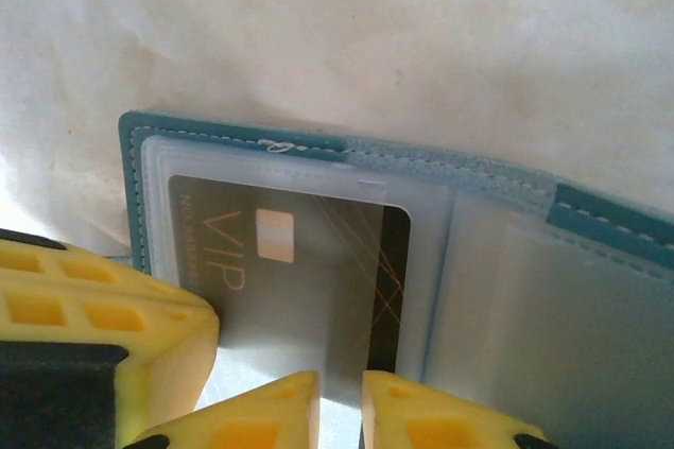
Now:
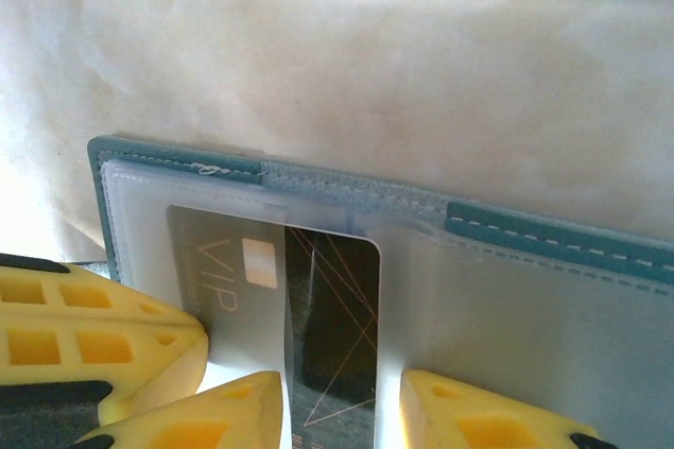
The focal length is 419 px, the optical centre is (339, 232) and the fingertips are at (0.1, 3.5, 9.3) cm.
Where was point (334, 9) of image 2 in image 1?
out of view
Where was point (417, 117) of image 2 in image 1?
[543, 91]
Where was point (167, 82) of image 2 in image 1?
[230, 48]
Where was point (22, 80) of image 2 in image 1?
[28, 44]
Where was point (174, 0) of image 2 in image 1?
out of view
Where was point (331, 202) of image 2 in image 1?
[437, 181]
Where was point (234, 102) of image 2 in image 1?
[317, 72]
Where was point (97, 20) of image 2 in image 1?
out of view
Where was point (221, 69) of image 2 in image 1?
[305, 34]
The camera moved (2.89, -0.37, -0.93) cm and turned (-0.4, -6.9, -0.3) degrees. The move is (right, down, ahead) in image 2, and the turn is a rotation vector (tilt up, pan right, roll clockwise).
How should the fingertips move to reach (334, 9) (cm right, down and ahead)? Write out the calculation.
Same point in image 1: out of view, so can't triangulate
Depth ≈ 7.5 cm
Right of the camera = (x − centre x) × depth ÷ focal length = (334 − 339) × 7.5 ÷ 419 = -0.1 cm
Down from the camera = (y − centre y) × depth ÷ focal length = (9 − 232) × 7.5 ÷ 419 = -4.0 cm
From the fingertips = (right, down, depth) − fingertips = (-0.1, -4.0, 7.5) − (0.1, 3.5, 9.3) = (-0.2, -7.5, -1.8) cm
Would the fingertips close on that exact spot? no
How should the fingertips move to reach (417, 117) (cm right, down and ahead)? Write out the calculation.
Same point in image 1: (543, 91)
Lens distortion: small
With the camera's turn undone = (543, 91) rotated by (0.4, 6.9, 0.3) degrees = (611, 79)
Shift in x = 611 − 417 = 194 px
Pixels from centre = 611 − 339 = 272 px
Depth = (focal length × move right − pixels from centre × move ahead) ÷ shift = (419 × 2.89 − 272 × (-0.93)) ÷ 194 = (1210.91 − (-252.96)) ÷ 194 = 1463.87 ÷ 194 = 7.5 cm
Right of the camera = (x − centre x) × depth ÷ focal length = (417 − 339) × 7.5 ÷ 419 = 1.4 cm
Down from the camera = (y − centre y) × depth ÷ focal length = (117 − 232) × 7.5 ÷ 419 = -2.1 cm
From the fingertips = (right, down, depth) − fingertips = (1.4, -2.1, 7.5) − (0.1, 3.5, 9.3) = (1.3, -5.6, -1.8) cm
Would the fingertips close on that exact spot? no
